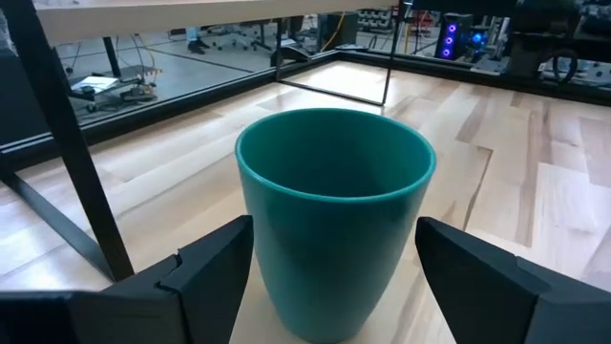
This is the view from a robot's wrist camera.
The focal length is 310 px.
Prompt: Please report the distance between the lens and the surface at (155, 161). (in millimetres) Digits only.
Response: 303

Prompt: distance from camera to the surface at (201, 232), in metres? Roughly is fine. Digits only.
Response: 0.22

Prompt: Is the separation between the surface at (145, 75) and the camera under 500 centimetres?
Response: yes

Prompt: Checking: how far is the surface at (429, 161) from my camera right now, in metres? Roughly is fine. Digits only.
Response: 0.11

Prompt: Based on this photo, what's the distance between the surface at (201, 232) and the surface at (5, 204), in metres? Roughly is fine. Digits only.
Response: 0.17

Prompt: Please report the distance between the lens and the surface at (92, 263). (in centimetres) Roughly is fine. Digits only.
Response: 20

